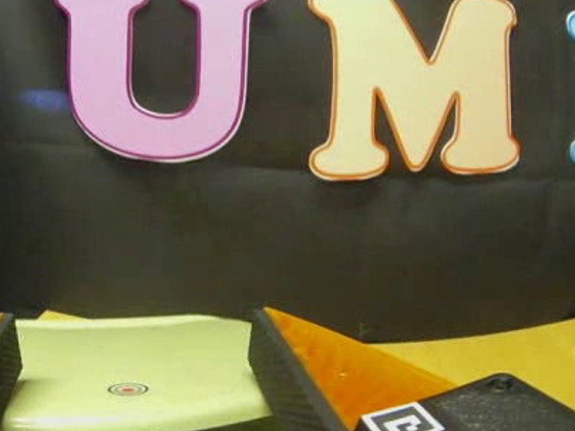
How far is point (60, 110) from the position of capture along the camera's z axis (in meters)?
0.591

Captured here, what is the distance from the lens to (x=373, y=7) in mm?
567

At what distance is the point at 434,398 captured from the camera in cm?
9.6

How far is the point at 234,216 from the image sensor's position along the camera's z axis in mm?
675

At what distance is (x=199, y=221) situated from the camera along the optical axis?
2.220 ft

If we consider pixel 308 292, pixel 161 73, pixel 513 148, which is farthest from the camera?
pixel 308 292

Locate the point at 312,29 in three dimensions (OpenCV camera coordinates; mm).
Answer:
(45, -278, 570)

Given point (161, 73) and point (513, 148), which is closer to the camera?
point (161, 73)

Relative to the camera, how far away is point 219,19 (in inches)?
21.71

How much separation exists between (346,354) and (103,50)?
1.939 ft

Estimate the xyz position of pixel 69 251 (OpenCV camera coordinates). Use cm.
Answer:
(-35.8, 8.0, 70.3)

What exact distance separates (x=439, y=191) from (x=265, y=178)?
0.268 meters

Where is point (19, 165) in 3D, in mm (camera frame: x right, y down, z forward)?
(-423, -77, 629)

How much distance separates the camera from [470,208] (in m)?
0.689

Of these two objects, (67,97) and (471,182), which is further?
(471,182)

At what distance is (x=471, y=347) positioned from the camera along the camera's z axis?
76.1 cm

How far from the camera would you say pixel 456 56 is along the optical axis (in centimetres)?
59.9

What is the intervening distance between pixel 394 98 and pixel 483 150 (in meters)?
0.174

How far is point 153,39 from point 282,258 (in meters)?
0.418

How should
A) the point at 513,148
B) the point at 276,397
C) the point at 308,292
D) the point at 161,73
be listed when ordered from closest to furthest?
the point at 276,397, the point at 161,73, the point at 513,148, the point at 308,292

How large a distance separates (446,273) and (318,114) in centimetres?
37.8

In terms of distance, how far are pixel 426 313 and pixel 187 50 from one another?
0.636 meters
